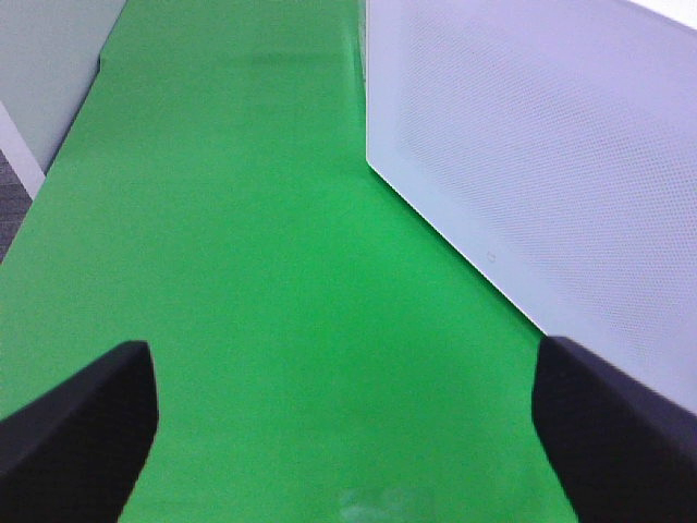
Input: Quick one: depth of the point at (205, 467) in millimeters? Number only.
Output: 371
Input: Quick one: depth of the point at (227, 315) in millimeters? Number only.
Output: 453
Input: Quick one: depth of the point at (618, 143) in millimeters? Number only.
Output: 295
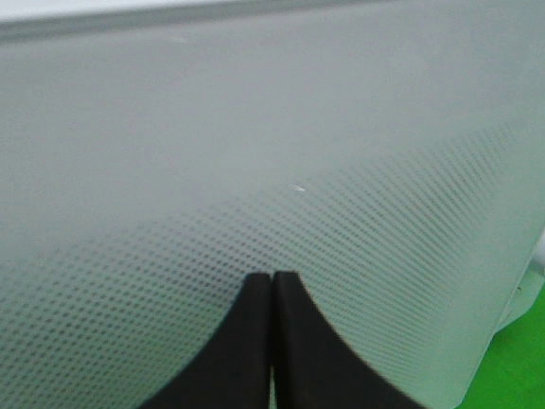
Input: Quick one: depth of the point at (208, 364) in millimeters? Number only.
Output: 78
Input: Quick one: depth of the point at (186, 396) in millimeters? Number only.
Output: 69
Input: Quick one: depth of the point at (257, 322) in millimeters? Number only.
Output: 92
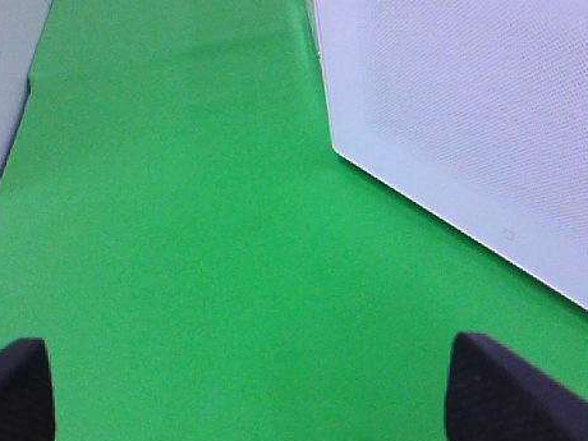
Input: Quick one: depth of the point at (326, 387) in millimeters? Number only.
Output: 419
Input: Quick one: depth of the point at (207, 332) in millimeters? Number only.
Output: 466
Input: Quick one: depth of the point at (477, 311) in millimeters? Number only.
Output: 443
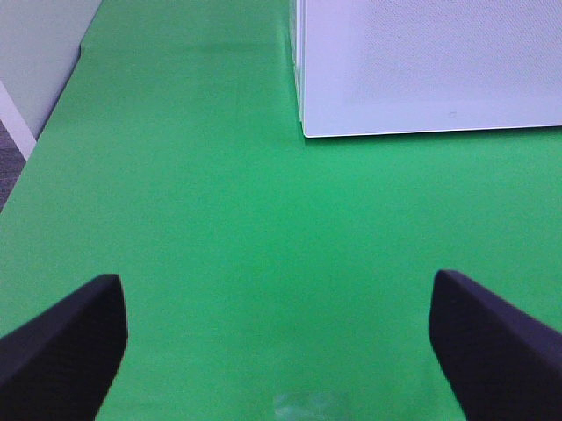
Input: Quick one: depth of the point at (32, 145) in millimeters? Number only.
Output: 597
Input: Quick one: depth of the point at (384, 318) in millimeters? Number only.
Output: 399
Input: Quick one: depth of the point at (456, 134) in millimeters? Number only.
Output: 560
